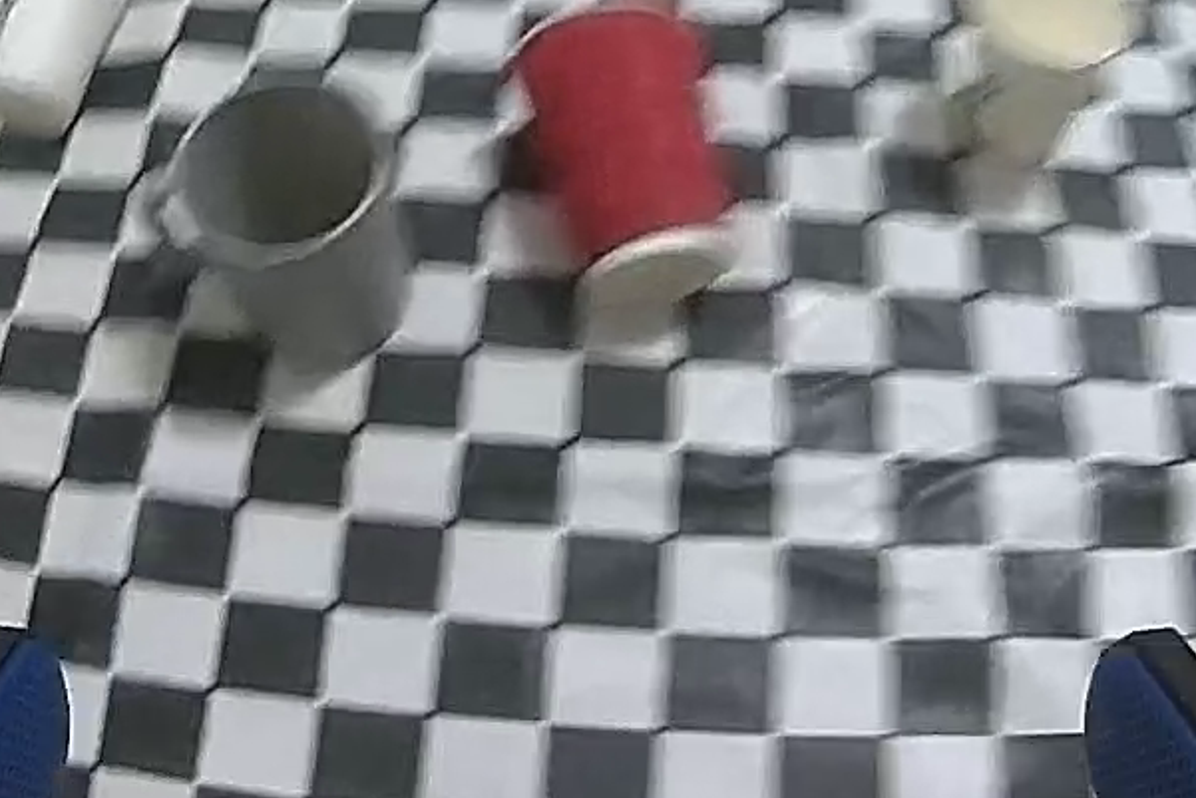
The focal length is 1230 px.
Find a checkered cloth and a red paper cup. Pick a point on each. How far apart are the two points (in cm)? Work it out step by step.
Checkered cloth: at (584, 631), depth ≈ 46.6 cm
Red paper cup: at (625, 158), depth ≈ 49.3 cm
Gap in the image plane ≈ 18.7 cm
Depth gap = 49.3 − 46.6 = 2.7 cm
Straight-line distance = √(gap in the image plane² + depth gap²) = √(18.7² + 2.7²) = 18.9 cm
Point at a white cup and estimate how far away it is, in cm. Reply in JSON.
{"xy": [1041, 50], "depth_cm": 49.6}
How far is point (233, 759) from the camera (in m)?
0.442
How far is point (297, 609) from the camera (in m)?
0.473
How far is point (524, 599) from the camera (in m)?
0.474
